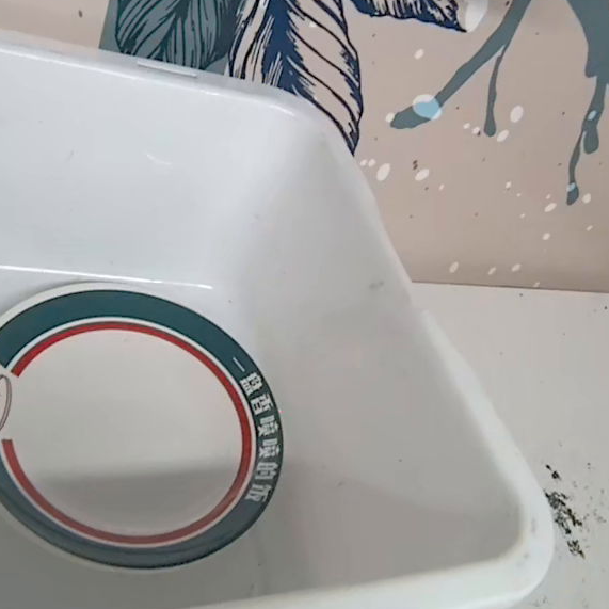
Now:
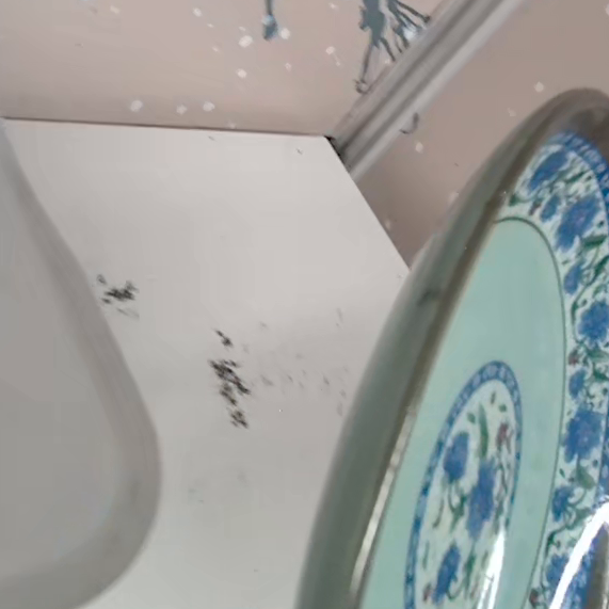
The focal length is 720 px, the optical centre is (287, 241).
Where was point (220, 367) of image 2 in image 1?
[552, 497]
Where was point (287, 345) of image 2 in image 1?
out of view
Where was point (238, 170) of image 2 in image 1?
[549, 323]
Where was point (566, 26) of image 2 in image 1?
out of view
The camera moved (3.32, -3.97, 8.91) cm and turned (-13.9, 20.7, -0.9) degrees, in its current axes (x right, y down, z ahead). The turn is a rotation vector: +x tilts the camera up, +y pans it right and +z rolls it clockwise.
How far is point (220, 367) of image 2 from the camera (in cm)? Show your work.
Same point in image 1: (552, 497)
Lens distortion: small, but non-square pixels can throw off triangulation
Estimated depth ≈ 47.8 cm
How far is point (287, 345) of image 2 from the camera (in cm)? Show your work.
Same point in image 1: out of view, so can't triangulate
Estimated depth ≈ 53.3 cm
